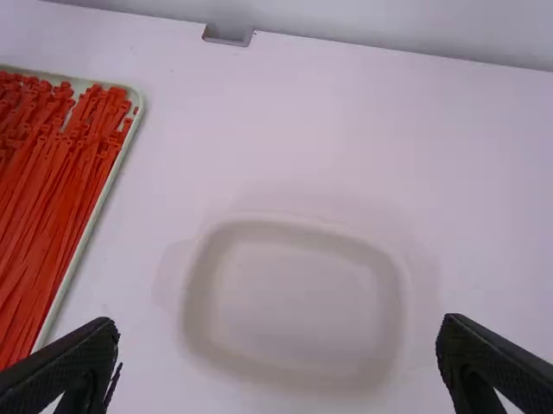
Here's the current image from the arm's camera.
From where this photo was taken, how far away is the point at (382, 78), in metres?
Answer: 0.413m
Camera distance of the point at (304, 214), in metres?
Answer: 0.351m
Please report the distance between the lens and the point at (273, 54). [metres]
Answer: 0.432m
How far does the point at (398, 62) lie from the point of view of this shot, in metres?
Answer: 0.421m
